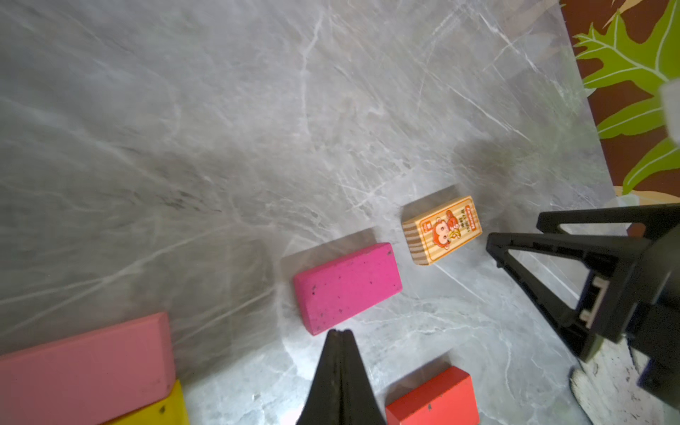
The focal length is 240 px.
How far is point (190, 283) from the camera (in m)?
0.113
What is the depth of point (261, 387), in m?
0.120
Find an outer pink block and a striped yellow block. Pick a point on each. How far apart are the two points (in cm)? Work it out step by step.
Outer pink block: pixel (343, 287), depth ≈ 12.9 cm
Striped yellow block: pixel (442, 229), depth ≈ 16.5 cm
Gap in the image plane ≈ 7.4 cm
Depth gap = 16.5 − 12.9 = 3.6 cm
Distance = √(gap in the image plane² + depth gap²) = √(7.4² + 3.6²) = 8.2 cm
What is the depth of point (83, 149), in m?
0.104
